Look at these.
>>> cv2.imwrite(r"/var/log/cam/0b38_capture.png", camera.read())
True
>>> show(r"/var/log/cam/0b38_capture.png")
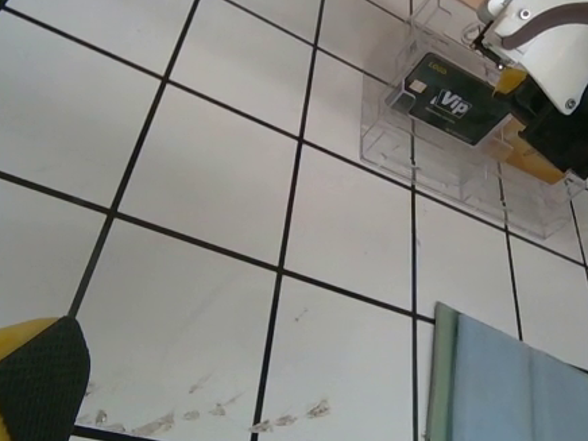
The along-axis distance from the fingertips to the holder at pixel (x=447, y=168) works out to 32 centimetres.
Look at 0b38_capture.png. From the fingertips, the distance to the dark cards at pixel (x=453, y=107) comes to 33 centimetres.
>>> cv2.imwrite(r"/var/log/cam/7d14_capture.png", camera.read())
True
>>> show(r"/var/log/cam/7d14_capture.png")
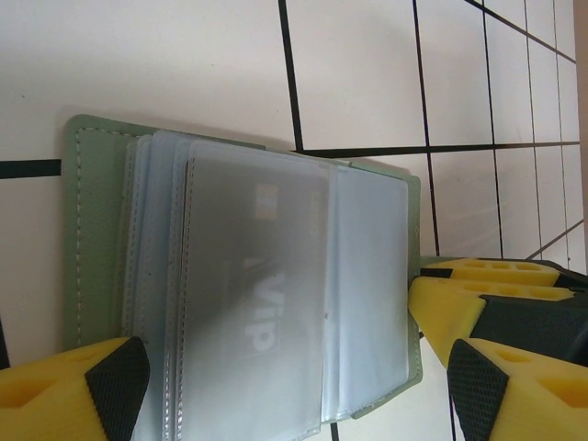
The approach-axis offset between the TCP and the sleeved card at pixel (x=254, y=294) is 2 centimetres.
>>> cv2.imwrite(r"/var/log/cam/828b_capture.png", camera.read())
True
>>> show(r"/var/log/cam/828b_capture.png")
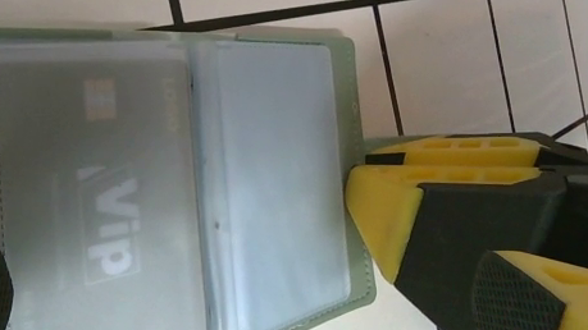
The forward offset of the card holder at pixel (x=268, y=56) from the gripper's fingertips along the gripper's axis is 9 centimetres.
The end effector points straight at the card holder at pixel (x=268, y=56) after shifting 1 centimetre to the right and 1 centimetre up.
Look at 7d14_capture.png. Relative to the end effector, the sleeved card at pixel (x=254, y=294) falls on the left.
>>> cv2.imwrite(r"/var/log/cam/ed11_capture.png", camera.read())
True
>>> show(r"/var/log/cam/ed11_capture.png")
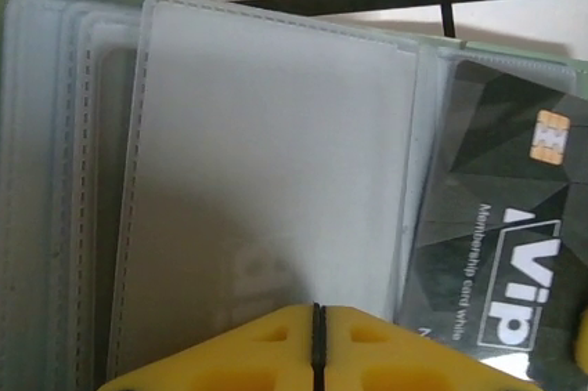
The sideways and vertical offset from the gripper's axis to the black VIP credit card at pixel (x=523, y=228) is 4 centimetres to the right and 0 centimetres up.
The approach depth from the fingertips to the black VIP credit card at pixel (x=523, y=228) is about 3 centimetres.
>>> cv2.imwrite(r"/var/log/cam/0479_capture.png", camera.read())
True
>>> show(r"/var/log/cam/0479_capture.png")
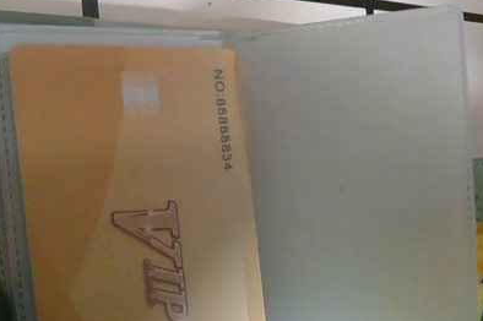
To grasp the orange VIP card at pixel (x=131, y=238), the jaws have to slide left.
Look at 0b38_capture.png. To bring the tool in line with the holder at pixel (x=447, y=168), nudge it right.
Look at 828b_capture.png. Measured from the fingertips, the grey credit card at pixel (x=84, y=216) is 6 centimetres away.
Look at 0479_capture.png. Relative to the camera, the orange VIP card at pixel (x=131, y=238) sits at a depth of 10 centimetres.
